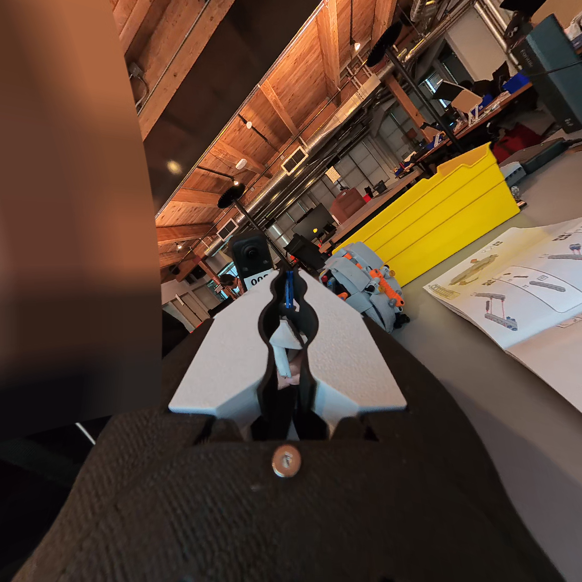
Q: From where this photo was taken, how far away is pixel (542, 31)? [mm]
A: 387 millimetres
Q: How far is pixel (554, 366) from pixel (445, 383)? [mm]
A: 68 millimetres
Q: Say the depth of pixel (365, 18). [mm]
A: 4619 millimetres
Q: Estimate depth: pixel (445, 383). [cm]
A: 19 centimetres
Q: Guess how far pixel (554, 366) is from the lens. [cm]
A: 14 centimetres
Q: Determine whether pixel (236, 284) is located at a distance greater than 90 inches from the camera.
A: yes
